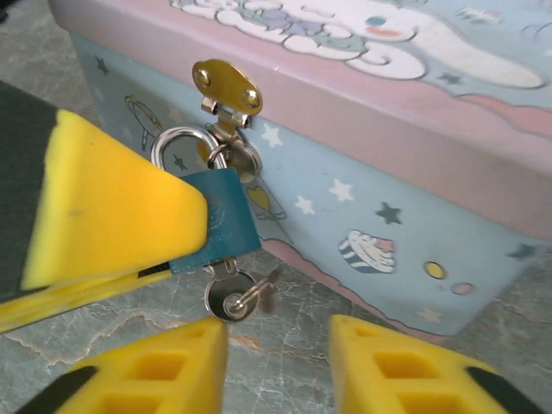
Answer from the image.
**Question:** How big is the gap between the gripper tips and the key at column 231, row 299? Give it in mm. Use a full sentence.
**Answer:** The Euclidean distance from the gripper fingertips to the key at column 231, row 299 is 16mm.

